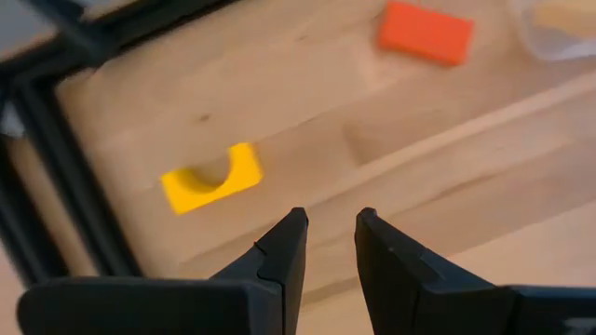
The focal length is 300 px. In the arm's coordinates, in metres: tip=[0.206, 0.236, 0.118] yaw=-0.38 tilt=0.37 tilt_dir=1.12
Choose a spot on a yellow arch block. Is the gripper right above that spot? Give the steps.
Yellow arch block: at (191, 194)
Going straight down, the gripper lands at: (310, 199)
Gap right in the image ≈ -0.082 m
Gap up in the image ≈ 0.006 m
Image right, in the arm's axes = (cos(yaw), sin(yaw)) = (cos(-0.38), sin(-0.38)) = (0.929, -0.371)
Image up, in the arm's axes = (-sin(yaw), cos(yaw)) = (0.371, 0.929)
Move = gap right * image right + gap up * image up = -0.082 * (0.929, -0.371) + 0.006 * (0.371, 0.929) = (-0.074, 0.036) m
Goal = tip + move = (0.206, 0.236) + (-0.074, 0.036) = (0.132, 0.272) m
Distance to move = sqrt((-0.074)^2 + 0.036^2) = 0.082 m
Lined up (within 0.02 m)? 0.082 >= 0.02, so no
